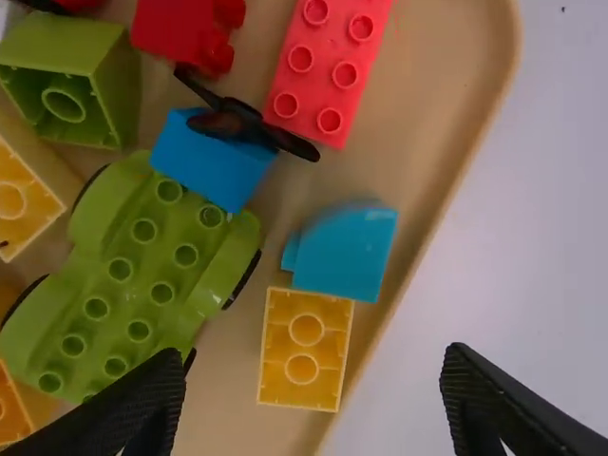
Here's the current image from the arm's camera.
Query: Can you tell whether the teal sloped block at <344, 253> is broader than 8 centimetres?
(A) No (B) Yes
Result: A
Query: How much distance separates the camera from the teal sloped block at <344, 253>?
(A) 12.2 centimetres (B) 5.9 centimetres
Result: A
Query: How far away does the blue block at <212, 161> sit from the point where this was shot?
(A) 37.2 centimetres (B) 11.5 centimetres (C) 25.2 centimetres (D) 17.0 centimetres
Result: B
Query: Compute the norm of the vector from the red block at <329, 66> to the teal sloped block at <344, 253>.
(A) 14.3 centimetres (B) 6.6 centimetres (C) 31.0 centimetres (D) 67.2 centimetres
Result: B
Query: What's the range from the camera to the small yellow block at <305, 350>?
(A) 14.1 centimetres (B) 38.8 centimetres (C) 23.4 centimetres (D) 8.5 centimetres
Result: A
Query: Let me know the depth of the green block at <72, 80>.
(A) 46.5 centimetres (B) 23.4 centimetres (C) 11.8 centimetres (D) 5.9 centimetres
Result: C
